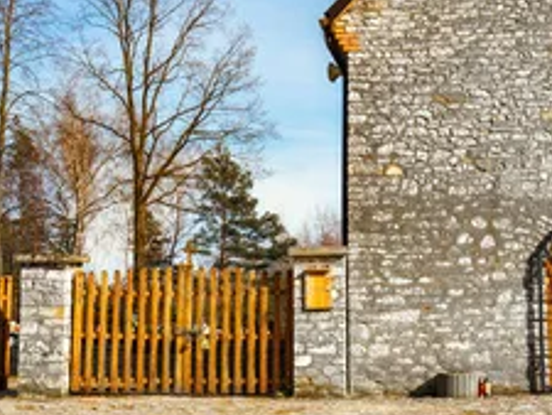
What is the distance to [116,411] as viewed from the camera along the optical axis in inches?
493

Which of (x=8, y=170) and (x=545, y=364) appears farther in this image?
(x=8, y=170)

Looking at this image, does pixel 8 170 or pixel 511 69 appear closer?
pixel 511 69

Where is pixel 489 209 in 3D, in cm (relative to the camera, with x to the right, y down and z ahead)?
(299, 4, 1445)

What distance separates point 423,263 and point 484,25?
3553mm

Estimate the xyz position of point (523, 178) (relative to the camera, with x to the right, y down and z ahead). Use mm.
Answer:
(3484, -403, 14429)

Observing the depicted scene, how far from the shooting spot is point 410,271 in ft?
47.6

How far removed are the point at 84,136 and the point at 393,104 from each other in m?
21.9

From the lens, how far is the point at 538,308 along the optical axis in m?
14.3

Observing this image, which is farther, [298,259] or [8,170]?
[8,170]

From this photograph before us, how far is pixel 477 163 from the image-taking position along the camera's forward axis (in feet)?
47.8

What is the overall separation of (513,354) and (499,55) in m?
4.21

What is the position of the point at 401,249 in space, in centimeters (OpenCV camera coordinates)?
(175, 58, 1457)

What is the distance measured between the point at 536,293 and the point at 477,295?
812 millimetres

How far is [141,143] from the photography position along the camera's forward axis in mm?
28061

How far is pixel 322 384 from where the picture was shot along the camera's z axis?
562 inches

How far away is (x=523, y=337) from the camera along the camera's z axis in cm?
1425

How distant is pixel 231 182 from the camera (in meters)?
46.9

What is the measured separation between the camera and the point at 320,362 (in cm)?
1429

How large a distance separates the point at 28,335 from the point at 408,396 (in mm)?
5097

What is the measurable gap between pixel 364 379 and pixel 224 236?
34.5m
